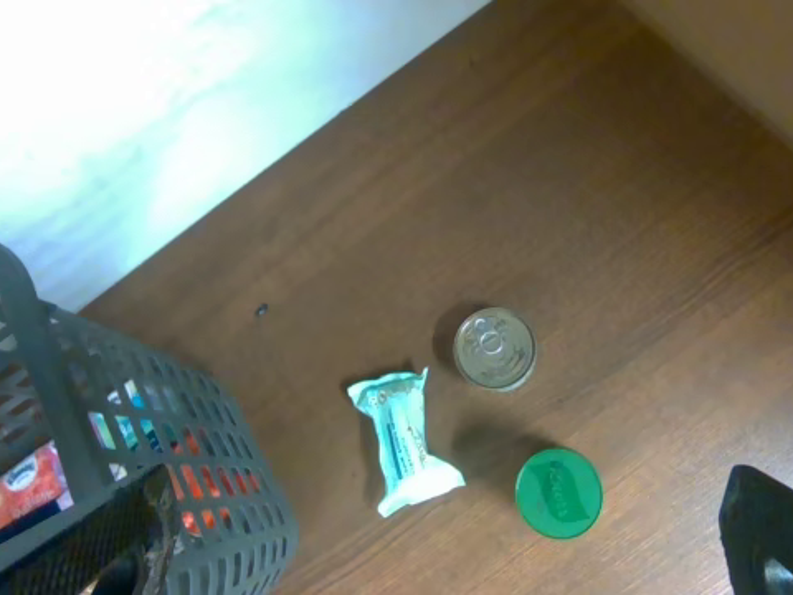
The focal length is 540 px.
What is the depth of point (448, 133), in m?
0.60
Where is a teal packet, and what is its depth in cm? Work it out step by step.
Position in the image: (422, 476)
Edge pixels: (381, 376), (422, 500)
Size in the image = √((422 - 381)² + (500 - 376)²) = 131 px
Actual size ≈ 11.8 cm
Distance = focal length × actual size / size in the image = 540 × 11.8 / 131 = 48.6 cm
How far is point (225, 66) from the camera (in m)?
0.50
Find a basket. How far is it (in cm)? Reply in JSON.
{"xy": [40, 379], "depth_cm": 28.2}
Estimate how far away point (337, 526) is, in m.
0.51
